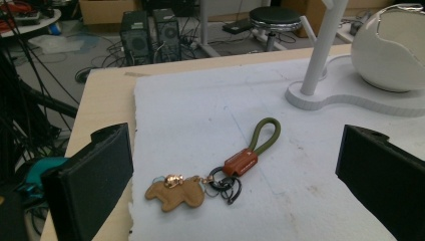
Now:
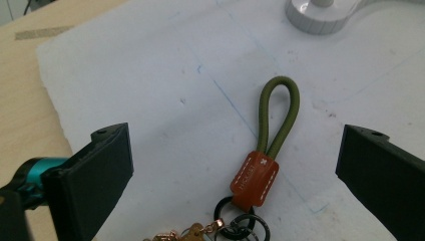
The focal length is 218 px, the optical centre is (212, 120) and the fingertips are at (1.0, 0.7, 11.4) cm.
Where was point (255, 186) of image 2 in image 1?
[239, 163]
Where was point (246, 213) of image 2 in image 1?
[230, 176]
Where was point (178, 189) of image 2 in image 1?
[192, 158]
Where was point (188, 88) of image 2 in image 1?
[215, 115]
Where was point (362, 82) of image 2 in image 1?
[324, 137]
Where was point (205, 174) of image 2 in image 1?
[211, 156]
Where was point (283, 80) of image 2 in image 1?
[272, 120]
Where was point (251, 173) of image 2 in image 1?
[239, 156]
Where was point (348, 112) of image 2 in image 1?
[311, 149]
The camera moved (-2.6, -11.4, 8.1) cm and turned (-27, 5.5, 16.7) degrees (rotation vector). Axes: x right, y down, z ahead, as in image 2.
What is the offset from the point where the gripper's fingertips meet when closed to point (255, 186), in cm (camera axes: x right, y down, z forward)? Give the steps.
In image 1: (239, 163)
Lens distortion: small
Corrected for the turn = (239, 163) rotated by (27, -5.5, -16.7) degrees = (214, 53)
Shift in y = 53 - 186 = -133 px
Pixels from centre = 53 - 120 = -67 px
Depth = (focal length × move down - pixels from centre × move ahead) / shift = (218 × (-11.4) - (-67) × 8.1) / (-133) = (-2485.2 - (-542.7)) / (-133) = -1942.5 / (-133) = 14.6 cm
Right of the camera = (x - centre x) × depth / focal length = (255 - 212) × 14.6 / 218 = 2.9 cm
Down from the camera = (y - centre y) × depth / focal length = (186 - 120) × 14.6 / 218 = 4.4 cm
Offset = (right, down, depth) - fingertips = (2.9, 4.4, 14.6) - (1.0, 0.7, 11.4) = (1.9, 3.7, 3.2) cm
If I closed now, would that point be between the fingertips? no
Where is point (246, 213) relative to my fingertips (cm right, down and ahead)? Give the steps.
In image 1: (230, 176)
Lens distortion: small
Corrected for the turn = (230, 176) rotated by (27, -5.5, -16.7) degrees = (209, 68)
Shift in y = 68 - 213 = -145 px
Pixels from centre = 68 - 120 = -52 px
Depth = (focal length × move down - pixels from centre × move ahead) / shift = (218 × (-11.4) - (-52) × 8.1) / (-145) = (-2485.2 - (-421.2)) / (-145) = -2064 / (-145) = 14.2 cm
Right of the camera = (x - centre x) × depth / focal length = (246 - 212) × 14.2 / 218 = 2.2 cm
Down from the camera = (y - centre y) × depth / focal length = (213 - 120) × 14.2 / 218 = 6.1 cm
Offset = (right, down, depth) - fingertips = (2.2, 6.1, 14.2) - (1.0, 0.7, 11.4) = (1.2, 5.4, 2.8) cm
If I closed now, would that point be between the fingertips? no
